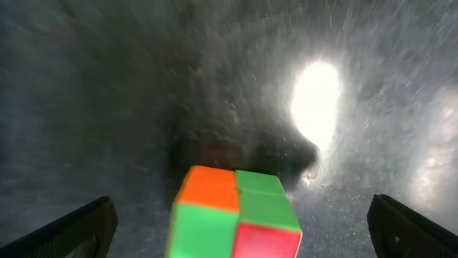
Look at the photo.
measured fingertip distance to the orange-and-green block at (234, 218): 0.9 centimeters
